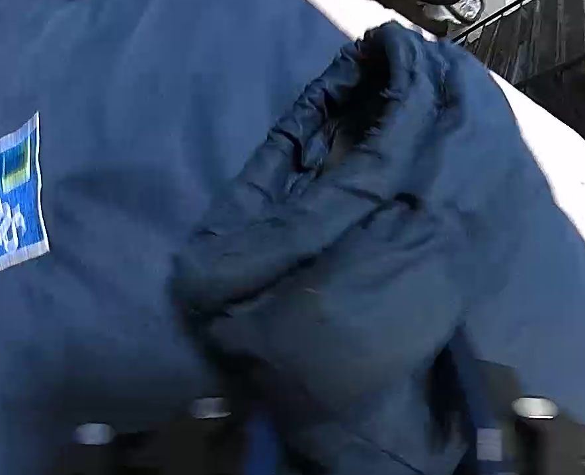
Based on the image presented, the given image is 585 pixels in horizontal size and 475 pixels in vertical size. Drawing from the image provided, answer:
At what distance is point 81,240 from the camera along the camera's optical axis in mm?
113

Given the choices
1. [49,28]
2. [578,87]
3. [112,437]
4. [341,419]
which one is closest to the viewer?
[112,437]

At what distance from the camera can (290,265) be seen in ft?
0.363

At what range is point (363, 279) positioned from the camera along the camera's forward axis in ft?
0.349

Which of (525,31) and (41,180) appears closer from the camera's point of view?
(41,180)

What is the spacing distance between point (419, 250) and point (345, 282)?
25mm

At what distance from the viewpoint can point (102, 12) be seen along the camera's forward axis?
0.140m

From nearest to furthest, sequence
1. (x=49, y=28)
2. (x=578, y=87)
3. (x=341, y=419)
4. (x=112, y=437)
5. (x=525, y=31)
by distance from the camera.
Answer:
(x=112, y=437) < (x=341, y=419) < (x=49, y=28) < (x=578, y=87) < (x=525, y=31)

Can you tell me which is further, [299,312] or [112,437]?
[299,312]

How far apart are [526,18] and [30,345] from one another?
1147 mm

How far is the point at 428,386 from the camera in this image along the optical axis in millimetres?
104

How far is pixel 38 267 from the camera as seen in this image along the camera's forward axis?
0.108m

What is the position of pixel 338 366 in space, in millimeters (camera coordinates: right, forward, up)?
(11, 99, -33)

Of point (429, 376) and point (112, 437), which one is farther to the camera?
point (429, 376)

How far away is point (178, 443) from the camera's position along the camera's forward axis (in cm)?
7.0

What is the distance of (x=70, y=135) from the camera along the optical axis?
11.9cm

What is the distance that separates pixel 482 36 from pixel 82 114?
3.858 feet

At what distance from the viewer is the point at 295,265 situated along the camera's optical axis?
0.365 ft

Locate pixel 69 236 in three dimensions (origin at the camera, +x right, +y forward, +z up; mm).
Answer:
(-70, 112, 0)

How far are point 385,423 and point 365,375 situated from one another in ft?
0.053

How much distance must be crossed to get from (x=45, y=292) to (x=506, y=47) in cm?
106.6

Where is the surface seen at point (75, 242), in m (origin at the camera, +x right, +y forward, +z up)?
(-0.067, 0.112, -0.002)
